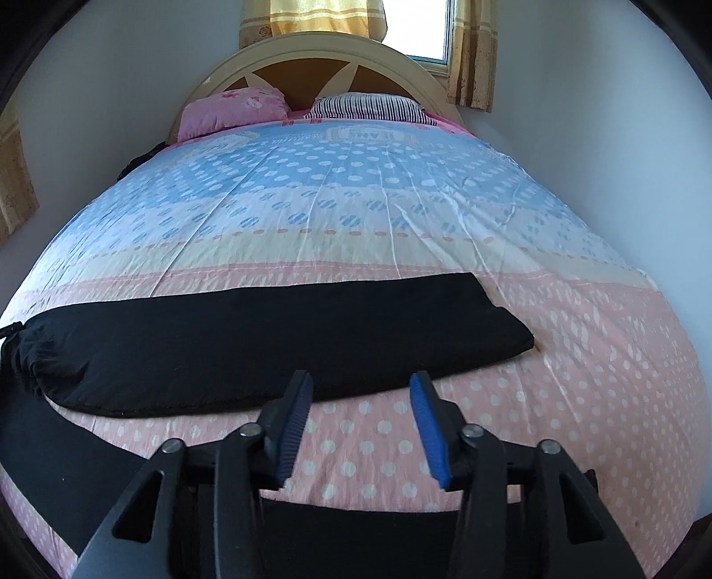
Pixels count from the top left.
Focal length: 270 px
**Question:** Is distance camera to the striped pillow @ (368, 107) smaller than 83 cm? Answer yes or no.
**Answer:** no

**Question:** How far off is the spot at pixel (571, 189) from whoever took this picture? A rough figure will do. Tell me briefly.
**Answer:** 116 cm.

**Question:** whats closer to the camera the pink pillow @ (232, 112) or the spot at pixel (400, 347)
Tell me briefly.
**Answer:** It's the spot at pixel (400, 347).

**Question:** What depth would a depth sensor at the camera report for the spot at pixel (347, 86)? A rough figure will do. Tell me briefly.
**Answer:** About 121 cm.

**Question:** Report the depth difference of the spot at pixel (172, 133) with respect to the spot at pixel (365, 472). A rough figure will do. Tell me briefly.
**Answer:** Around 110 cm, I think.

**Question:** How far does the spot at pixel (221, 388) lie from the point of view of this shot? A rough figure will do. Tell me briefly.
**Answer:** Close to 19 cm.

